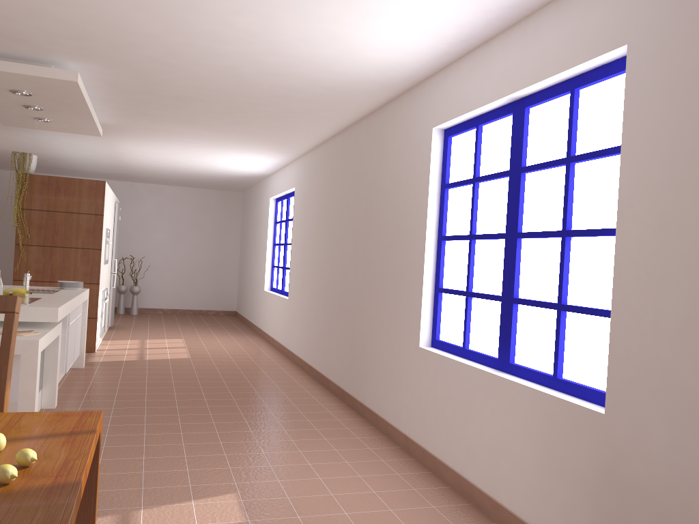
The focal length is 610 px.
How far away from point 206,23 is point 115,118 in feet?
9.87

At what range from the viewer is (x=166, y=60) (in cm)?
402

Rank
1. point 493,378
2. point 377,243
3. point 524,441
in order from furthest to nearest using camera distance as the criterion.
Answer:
point 377,243 → point 493,378 → point 524,441

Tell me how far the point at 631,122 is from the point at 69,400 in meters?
4.44

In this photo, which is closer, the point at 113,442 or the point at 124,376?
the point at 113,442

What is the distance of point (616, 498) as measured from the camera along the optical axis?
7.40 feet

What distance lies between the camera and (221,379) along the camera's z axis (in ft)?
19.5

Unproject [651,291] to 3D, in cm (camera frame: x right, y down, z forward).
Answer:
(107, 11, 215)

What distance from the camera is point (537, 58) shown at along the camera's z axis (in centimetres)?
289

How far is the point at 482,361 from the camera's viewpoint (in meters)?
3.36

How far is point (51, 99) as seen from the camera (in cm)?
471

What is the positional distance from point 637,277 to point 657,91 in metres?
0.67

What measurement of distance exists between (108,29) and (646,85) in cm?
289

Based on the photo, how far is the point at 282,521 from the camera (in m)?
2.84

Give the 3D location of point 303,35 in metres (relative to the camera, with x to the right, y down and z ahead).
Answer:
(-0.26, -1.28, 3.41)

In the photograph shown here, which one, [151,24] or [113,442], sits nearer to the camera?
[151,24]

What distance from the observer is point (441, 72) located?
3870 millimetres

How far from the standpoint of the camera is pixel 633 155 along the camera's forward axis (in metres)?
2.27

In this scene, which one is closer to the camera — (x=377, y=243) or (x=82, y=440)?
(x=82, y=440)

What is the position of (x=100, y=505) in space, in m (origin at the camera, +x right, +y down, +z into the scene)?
(-1.19, 1.17, 2.89)

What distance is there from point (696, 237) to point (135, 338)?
7599mm

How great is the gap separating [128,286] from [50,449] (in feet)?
35.1

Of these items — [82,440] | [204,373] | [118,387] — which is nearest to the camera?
[82,440]
